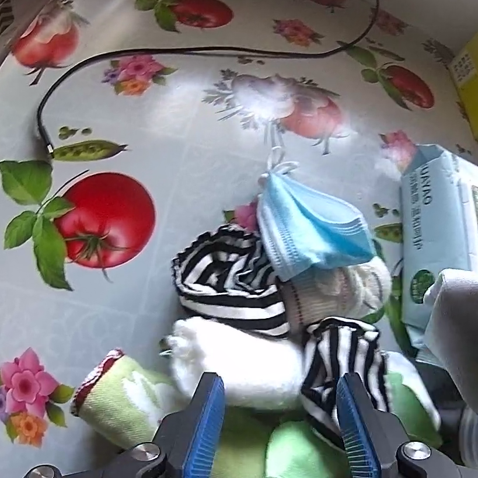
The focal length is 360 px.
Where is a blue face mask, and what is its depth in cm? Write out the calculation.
Location: (307, 227)
Edge pixels: (259, 225), (349, 203)
Size in the image = √((349 − 259)² + (225 − 203)²) = 93 px
Actual size ≈ 5.1 cm
Distance = focal length × actual size / size in the image = 360 × 5.1 / 93 = 19.7 cm
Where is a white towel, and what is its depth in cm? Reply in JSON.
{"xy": [475, 309], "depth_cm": 13.1}
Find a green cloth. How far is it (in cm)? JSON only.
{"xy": [125, 399], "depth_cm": 14.2}
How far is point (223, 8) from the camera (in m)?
0.290
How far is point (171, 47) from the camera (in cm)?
25.5
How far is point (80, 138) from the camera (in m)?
0.212
